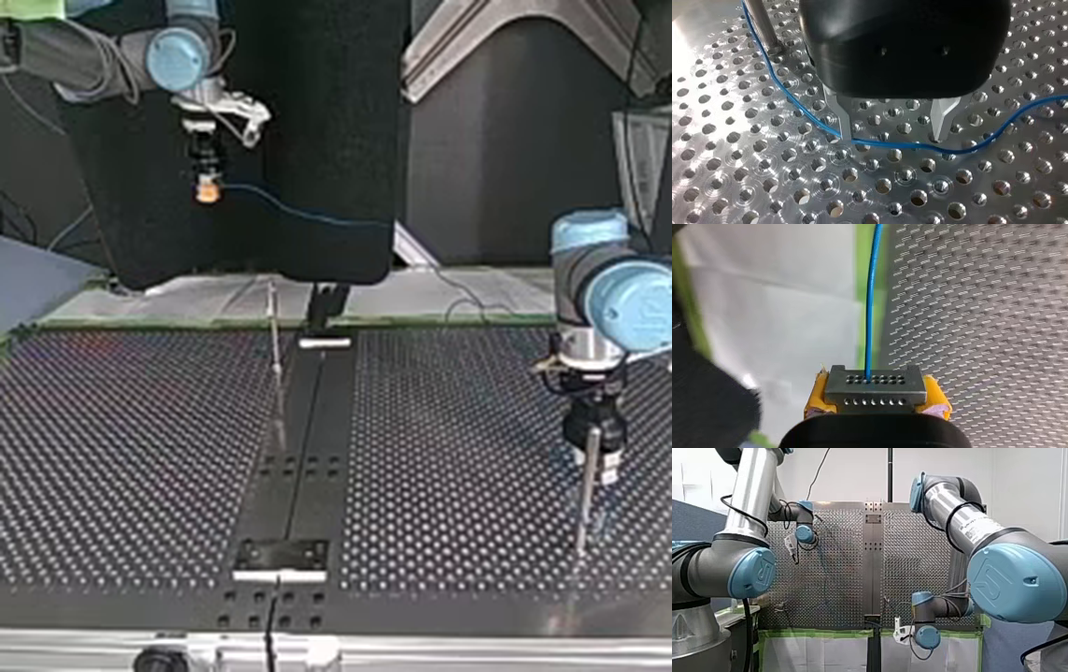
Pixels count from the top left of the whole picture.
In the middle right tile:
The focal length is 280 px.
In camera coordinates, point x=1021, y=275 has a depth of 0.377 meters.
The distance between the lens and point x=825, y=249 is 0.452 meters.
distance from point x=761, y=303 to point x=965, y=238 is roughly 0.387 meters
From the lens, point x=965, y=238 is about 0.377 meters away.
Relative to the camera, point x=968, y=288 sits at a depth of 0.405 meters.
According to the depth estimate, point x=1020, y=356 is 0.427 meters from the camera.
